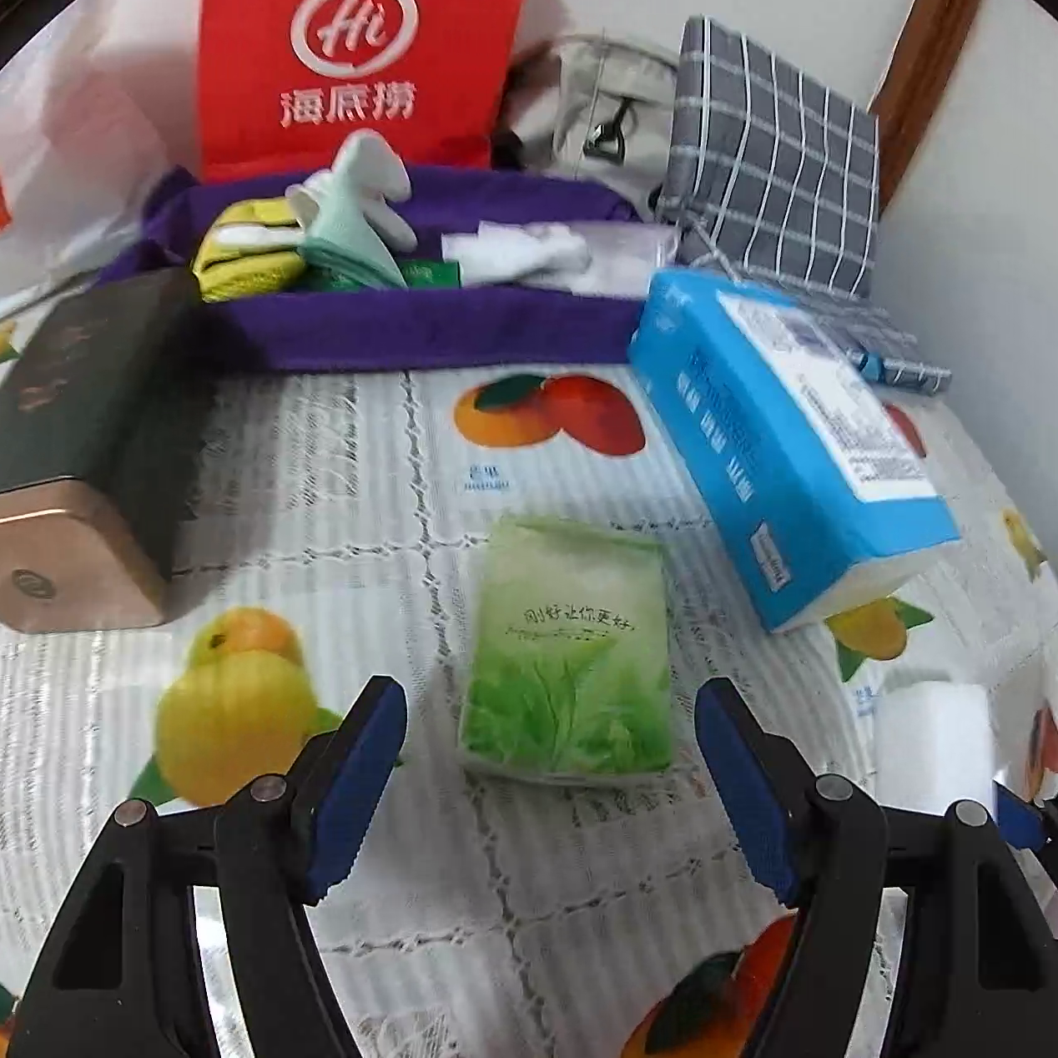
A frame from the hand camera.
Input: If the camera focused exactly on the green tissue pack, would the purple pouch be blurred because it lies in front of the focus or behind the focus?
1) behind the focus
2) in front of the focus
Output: 1)
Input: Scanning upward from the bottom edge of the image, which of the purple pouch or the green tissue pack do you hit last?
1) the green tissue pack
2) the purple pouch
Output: 2)
